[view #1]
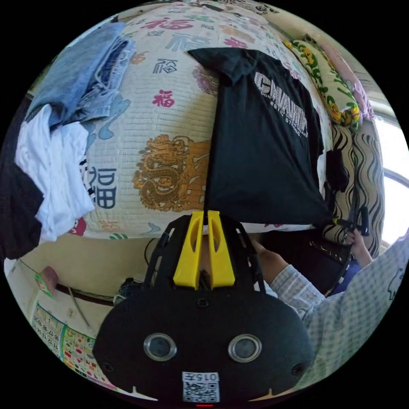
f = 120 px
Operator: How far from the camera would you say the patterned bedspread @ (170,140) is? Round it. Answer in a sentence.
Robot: Looking through the camera, the patterned bedspread @ (170,140) is about 22 cm away.
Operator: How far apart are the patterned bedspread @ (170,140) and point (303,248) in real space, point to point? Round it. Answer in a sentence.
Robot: Point (303,248) lies at a distance from the patterned bedspread @ (170,140) of about 98 cm.
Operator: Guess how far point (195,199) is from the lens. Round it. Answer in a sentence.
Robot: In camera coordinates, point (195,199) has a depth of 27 cm.
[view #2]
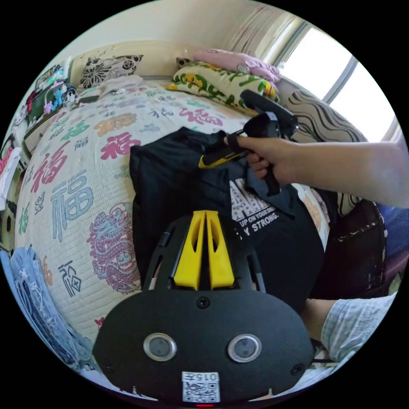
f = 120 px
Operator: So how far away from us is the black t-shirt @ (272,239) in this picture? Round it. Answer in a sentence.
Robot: In this image, the depth of the black t-shirt @ (272,239) is roughly 27 cm.
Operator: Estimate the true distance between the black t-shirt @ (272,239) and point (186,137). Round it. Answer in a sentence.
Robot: Taking depth into account, the black t-shirt @ (272,239) and point (186,137) are 38 cm apart.
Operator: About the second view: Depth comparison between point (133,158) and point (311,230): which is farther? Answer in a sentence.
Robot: From the camera's viewpoint, the farther of point (133,158) and point (311,230) is point (311,230).
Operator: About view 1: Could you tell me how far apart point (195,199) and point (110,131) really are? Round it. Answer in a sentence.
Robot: The distance of point (195,199) from point (110,131) is about 24 cm.
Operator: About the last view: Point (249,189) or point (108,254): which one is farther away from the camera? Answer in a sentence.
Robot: Of point (249,189) and point (108,254), the more remote from the camera is point (249,189).
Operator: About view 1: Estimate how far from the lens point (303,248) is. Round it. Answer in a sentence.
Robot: Looking through the camera, point (303,248) is about 66 cm away.
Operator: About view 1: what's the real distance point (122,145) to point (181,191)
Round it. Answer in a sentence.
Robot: A string stretched from point (122,145) to point (181,191) would measure 16 cm.
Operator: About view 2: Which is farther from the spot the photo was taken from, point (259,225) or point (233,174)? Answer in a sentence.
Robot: Between point (259,225) and point (233,174), the one lying at greater depth is point (233,174).
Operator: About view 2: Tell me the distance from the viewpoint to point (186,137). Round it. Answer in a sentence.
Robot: From where the picture was taken, point (186,137) is about 33 cm away.
